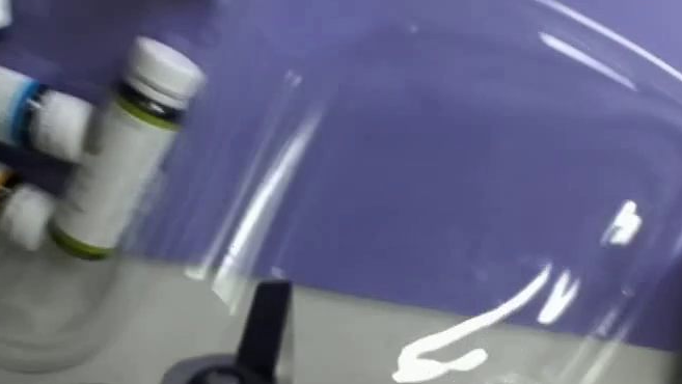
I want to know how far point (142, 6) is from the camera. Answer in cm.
26.7 centimetres
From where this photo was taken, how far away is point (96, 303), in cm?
30.4 centimetres
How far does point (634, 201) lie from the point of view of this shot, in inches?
11.1 inches
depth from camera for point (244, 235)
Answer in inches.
11.5 inches
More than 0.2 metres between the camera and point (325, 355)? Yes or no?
yes
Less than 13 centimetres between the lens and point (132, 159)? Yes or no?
no
